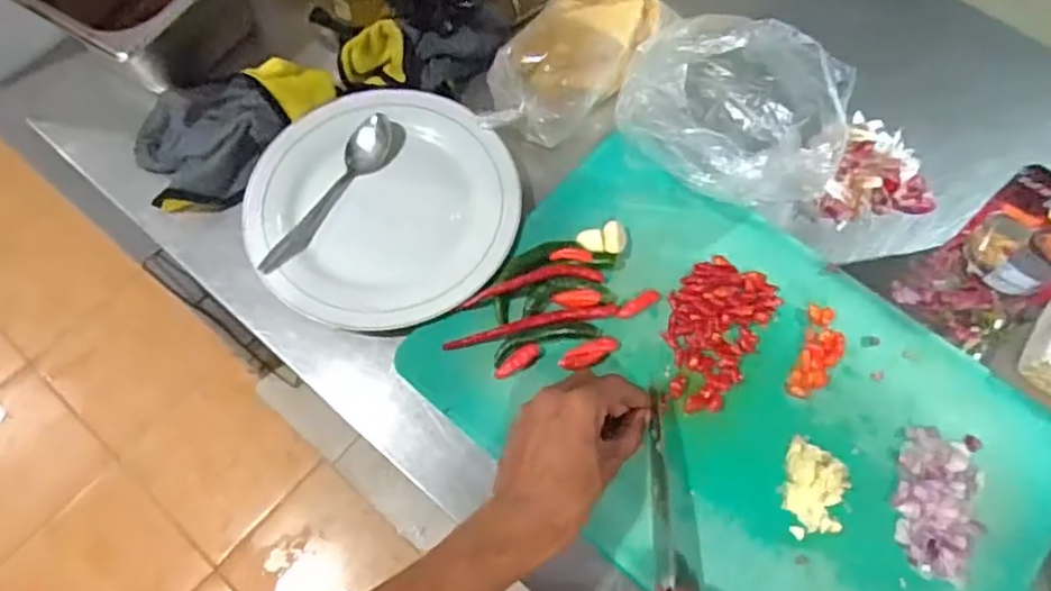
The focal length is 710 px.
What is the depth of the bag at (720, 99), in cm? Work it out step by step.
Opposite edges: (616, 110), (846, 110)
Real size ~ 19.4 cm
Apparent size = 846 - 616 = 230 px
Distance = focal length * real size / apparent size = 710 * 19.4 / 230 = 59.9 cm
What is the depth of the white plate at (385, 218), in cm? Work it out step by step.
Opposite edges: (242, 211), (521, 211)
Real size ~ 23.5 cm
Apparent size = 521 - 242 = 279 px
Distance = focal length * real size / apparent size = 710 * 23.5 / 279 = 59.8 cm
